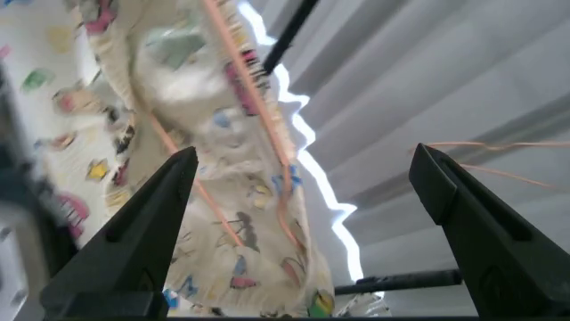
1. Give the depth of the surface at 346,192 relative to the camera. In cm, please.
122.7
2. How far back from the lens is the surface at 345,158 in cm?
118.9
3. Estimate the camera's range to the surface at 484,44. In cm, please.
73.6
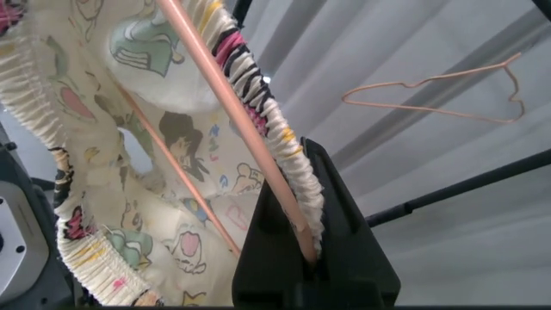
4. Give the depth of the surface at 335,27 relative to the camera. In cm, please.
100.7
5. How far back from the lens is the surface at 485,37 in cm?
69.0
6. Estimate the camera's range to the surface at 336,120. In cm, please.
112.9
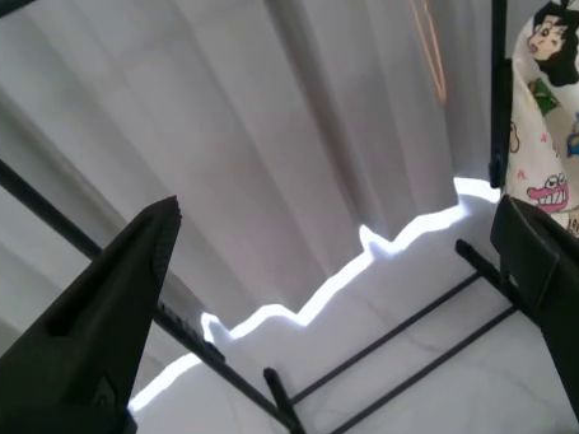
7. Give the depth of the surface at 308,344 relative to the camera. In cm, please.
120.9
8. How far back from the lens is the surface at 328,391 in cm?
111.8
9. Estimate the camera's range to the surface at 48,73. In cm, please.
73.1
